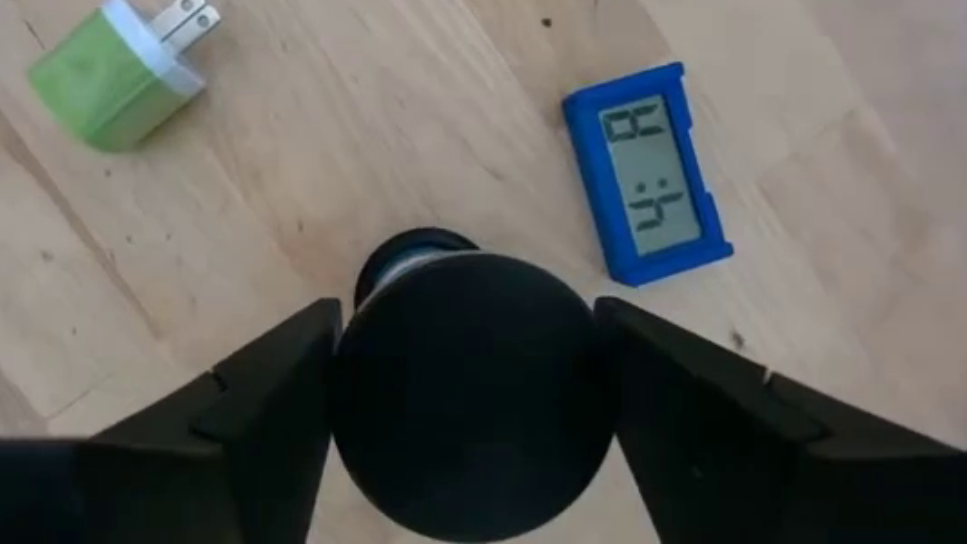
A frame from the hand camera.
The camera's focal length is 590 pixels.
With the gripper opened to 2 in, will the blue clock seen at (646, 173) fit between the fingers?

Yep

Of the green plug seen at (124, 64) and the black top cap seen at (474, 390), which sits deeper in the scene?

The green plug

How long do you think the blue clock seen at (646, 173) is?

2.5 in

